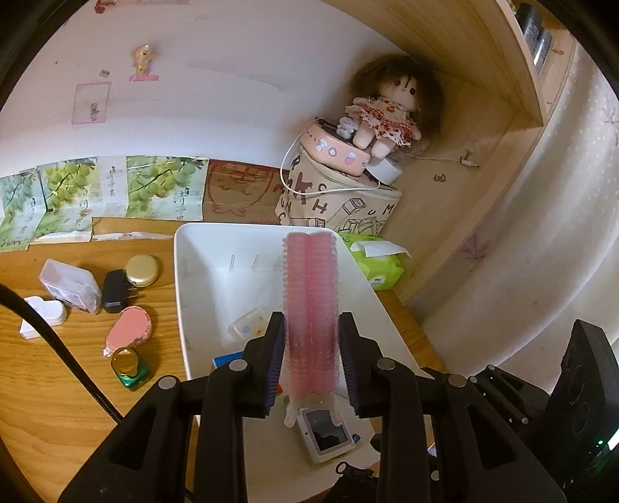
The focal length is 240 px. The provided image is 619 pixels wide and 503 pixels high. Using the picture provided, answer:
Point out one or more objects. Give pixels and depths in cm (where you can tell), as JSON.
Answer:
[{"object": "pink oval case", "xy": [130, 333], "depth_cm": 20.3}, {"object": "gold tin", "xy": [141, 266], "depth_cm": 26.7}, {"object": "clear box", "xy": [70, 284]}, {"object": "white bin", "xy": [182, 294]}, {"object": "doll", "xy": [387, 108], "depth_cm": 32.6}, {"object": "black charger", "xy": [114, 296], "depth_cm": 21.2}]

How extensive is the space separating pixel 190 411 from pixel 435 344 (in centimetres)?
46.2

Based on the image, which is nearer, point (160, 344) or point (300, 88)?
point (160, 344)

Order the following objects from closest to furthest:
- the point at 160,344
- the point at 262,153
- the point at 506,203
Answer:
the point at 160,344
the point at 506,203
the point at 262,153

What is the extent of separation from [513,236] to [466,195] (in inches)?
4.24

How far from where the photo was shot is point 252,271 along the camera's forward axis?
363 mm

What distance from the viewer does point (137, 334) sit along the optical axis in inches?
8.16

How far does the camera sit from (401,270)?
0.433 m

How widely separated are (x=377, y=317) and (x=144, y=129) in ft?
1.480

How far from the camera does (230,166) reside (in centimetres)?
39.6

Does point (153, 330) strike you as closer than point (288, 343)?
No

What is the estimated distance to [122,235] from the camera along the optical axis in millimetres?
298

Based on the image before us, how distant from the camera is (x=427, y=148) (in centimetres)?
37.6

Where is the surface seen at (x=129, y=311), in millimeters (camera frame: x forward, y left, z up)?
(218, 215, -63)

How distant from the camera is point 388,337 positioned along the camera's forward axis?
0.918 feet

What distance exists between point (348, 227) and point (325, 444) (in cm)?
35.4

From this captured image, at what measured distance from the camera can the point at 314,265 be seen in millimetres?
110

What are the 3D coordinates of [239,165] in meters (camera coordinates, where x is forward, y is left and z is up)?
(0.401, 0.130, 0.172)
